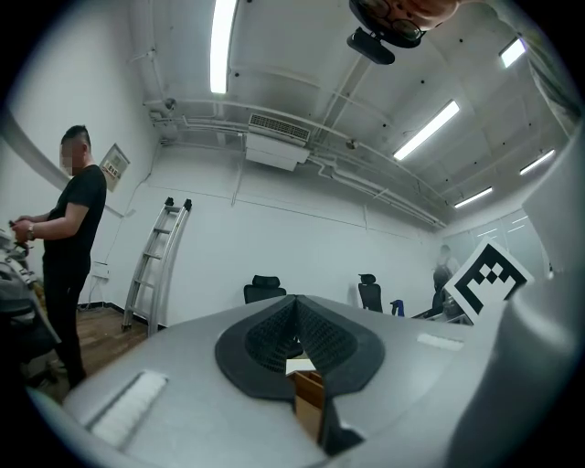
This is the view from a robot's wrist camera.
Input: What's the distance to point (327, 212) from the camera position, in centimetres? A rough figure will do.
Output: About 613 centimetres.
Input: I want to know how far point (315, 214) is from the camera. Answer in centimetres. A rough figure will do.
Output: Point (315, 214) sits about 589 centimetres away.
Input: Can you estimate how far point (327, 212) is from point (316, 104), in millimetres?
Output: About 4430 millimetres.
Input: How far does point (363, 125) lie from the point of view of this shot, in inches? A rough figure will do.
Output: Its depth is about 187 inches.
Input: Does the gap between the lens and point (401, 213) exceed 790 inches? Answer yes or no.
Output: no
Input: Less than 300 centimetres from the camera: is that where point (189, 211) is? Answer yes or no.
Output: no
